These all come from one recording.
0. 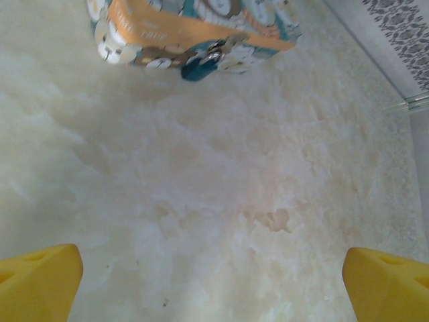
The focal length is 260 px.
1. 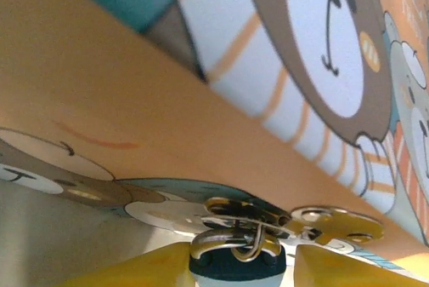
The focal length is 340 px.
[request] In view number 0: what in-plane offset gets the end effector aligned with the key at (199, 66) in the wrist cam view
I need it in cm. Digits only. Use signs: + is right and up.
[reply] (-1.1, 4.7)
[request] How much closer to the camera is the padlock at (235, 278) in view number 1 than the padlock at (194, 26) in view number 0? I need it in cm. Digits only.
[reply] 9.0
